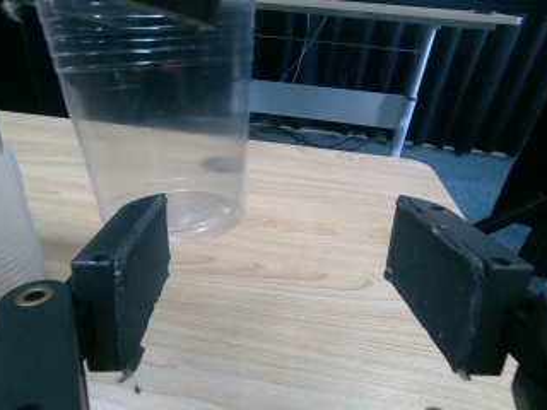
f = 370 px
> Estimate how far from the lens the spot at pixel 137,294 is.
8 centimeters
> Estimate how far from the lens the spot at pixel 452,29 is.
191 centimeters
> Estimate how far from the lens the spot at pixel 294,52 is.
200 centimeters
> Estimate how far from the lens the spot at pixel 448,246 is.
8 centimeters
> Estimate how far from the lens the spot at pixel 472,333 is.
7 centimeters
> Estimate how far from the lens the spot at pixel 313,60 is.
202 centimeters
> Depth to the spot at pixel 48,390, please.
5 centimeters
